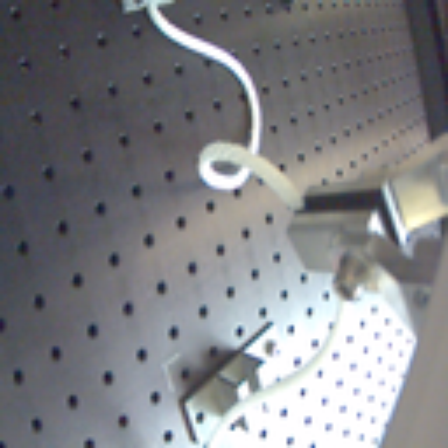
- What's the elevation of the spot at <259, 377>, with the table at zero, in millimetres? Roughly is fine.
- 28mm
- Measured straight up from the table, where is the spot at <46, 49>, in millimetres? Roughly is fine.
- 0mm
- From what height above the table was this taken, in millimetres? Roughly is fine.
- 213mm
